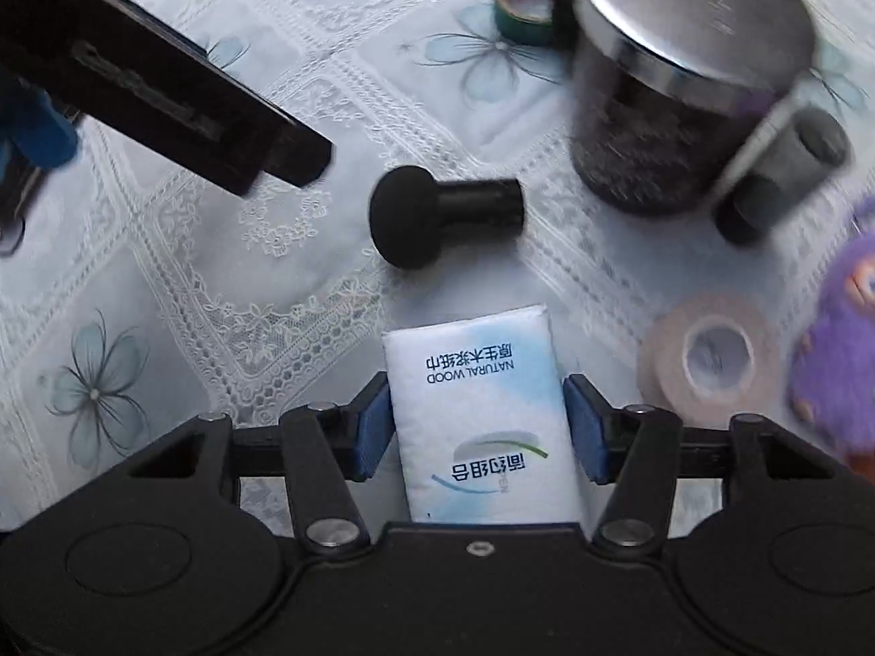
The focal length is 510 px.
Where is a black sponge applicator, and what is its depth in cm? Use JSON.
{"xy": [441, 217], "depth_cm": 18.5}
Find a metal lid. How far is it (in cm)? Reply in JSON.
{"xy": [687, 79], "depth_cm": 12.2}
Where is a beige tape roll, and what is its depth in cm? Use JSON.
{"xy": [710, 361], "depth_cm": 17.3}
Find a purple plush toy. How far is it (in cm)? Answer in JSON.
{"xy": [865, 341], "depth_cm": 15.5}
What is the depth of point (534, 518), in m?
0.117
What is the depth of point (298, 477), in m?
0.069
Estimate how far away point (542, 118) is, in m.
0.223
